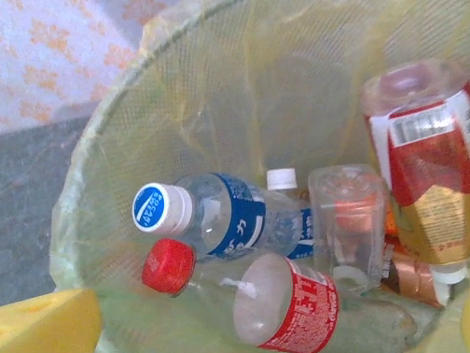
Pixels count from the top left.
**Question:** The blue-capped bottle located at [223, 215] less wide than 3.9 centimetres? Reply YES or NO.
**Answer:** NO

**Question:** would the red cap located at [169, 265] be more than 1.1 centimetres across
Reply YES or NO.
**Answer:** YES

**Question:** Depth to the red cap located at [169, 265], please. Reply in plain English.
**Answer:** About 20.9 centimetres from the camera.

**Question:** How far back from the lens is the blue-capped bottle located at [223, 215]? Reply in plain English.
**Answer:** Somewhere near 23.9 centimetres.

